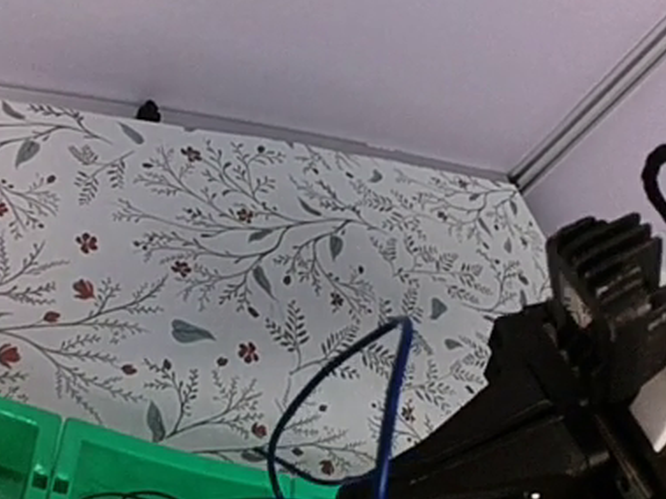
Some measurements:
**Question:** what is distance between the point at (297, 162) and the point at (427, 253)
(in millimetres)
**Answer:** About 164 mm

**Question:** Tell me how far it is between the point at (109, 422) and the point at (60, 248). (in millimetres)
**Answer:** About 130 mm

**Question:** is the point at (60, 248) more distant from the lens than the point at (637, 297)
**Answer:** Yes

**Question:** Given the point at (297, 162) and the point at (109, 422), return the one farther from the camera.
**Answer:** The point at (297, 162)

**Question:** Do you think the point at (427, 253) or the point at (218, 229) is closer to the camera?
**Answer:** The point at (218, 229)

